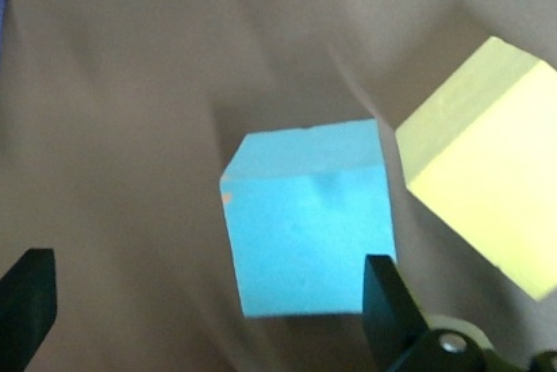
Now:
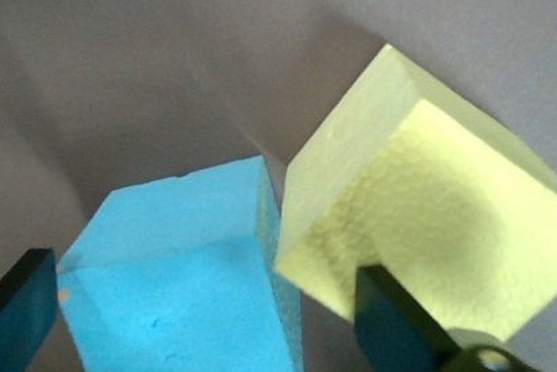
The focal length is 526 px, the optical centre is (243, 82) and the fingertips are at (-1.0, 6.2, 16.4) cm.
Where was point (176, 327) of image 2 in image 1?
[310, 230]
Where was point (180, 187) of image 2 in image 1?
[309, 135]
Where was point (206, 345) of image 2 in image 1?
[333, 245]
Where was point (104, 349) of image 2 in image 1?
[253, 240]
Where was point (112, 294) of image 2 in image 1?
[262, 201]
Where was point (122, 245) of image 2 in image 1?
[272, 167]
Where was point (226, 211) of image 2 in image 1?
[354, 151]
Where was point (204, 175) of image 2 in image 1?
[329, 128]
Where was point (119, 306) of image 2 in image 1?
[270, 208]
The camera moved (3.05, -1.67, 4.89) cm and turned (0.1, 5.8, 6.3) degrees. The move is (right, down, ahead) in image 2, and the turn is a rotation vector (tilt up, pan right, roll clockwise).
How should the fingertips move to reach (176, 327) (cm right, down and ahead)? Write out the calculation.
Match in image 1: (310, 230)
Lens distortion: small
Without the rotation = (310, 230) rotated by (-0.1, -5.8, -6.3) degrees = (272, 224)
Parallax in y = 224 − 327 = -103 px
Pixels from centre = 224 − 82 = 142 px
Depth = (focal length × move down − pixels from centre × move ahead) ÷ parallax = (526 × (-1.67) − 142 × 4.89) ÷ (-103) = (-878.42 − 694.38) ÷ (-103) = -1572.8 ÷ (-103) = 15.3 cm
Right of the camera = (x − centre x) × depth ÷ focal length = (176 − 243) × 15.3 ÷ 526 = -1.9 cm
Down from the camera = (y − centre y) × depth ÷ focal length = (327 − 82) × 15.3 ÷ 526 = 7.1 cm
Offset = (right, down, depth) − fingertips = (-1.9, 7.1, 15.3) − (-1.0, 6.2, 16.4) = (-0.9, 0.9, -1.1) cm
Between the fingers? yes
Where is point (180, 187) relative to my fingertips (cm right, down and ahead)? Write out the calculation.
Match in image 1: (309, 135)
Lens distortion: small
Without the rotation = (309, 135) rotated by (-0.1, -5.8, -6.3) degrees = (261, 131)
Parallax in x = 261 − 180 = 81 px
Pixels from centre = 261 − 243 = 18 px
Depth = (focal length × move right − pixels from centre × move ahead) ÷ parallax = (526 × 3.05 − 18 × 4.89) ÷ 81 = (1604.3 − 88.02) ÷ 81 = 1516.28 ÷ 81 = 18.7 cm
Right of the camera = (x − centre x) × depth ÷ focal length = (180 − 243) × 18.7 ÷ 526 = -2.2 cm
Down from the camera = (y − centre y) × depth ÷ focal length = (187 − 82) × 18.7 ÷ 526 = 3.7 cm
Offset = (right, down, depth) − fingertips = (-2.2, 3.7, 18.7) − (-1.0, 6.2, 16.4) = (-1.2, -2.5, 2.3) cm
Between the fingers? no
